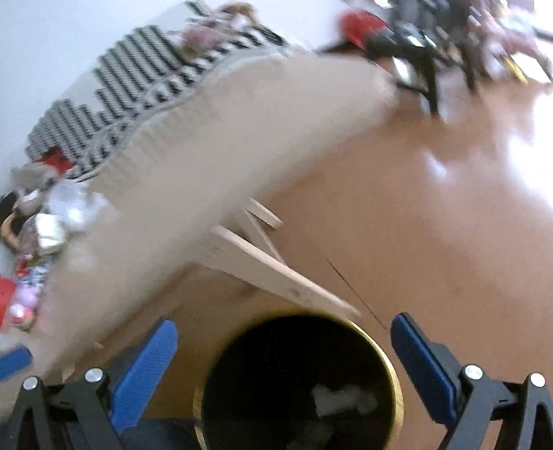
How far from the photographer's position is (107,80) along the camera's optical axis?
1.15 m

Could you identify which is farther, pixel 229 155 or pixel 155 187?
pixel 155 187

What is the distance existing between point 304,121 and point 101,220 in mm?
285

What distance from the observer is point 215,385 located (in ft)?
0.98

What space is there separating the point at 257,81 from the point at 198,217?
29.1 centimetres

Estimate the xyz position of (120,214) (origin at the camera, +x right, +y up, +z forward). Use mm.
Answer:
(-183, 15, 271)

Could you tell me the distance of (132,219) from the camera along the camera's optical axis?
0.791 ft

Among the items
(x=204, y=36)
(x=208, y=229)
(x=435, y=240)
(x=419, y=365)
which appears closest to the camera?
(x=419, y=365)

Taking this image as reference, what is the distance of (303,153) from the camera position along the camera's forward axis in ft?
0.61

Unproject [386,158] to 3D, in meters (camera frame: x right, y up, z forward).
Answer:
(0.359, 0.224, 0.803)

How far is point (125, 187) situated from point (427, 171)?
30.33 inches

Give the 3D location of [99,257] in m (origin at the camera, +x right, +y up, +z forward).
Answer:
(-0.187, -0.031, 0.231)

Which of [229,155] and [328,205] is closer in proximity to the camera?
[229,155]

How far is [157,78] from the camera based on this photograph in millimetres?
1225

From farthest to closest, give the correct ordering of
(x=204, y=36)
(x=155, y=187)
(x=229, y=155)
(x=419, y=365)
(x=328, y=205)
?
(x=204, y=36) > (x=328, y=205) > (x=155, y=187) > (x=229, y=155) > (x=419, y=365)

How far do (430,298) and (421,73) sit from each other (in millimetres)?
865

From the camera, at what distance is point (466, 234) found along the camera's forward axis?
1.710 feet

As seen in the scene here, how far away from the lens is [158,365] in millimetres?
88

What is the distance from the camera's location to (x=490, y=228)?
0.50 meters

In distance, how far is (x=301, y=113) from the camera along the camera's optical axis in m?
0.22

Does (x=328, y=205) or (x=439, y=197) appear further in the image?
(x=328, y=205)

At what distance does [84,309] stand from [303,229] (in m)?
0.63

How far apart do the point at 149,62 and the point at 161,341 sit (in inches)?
64.22
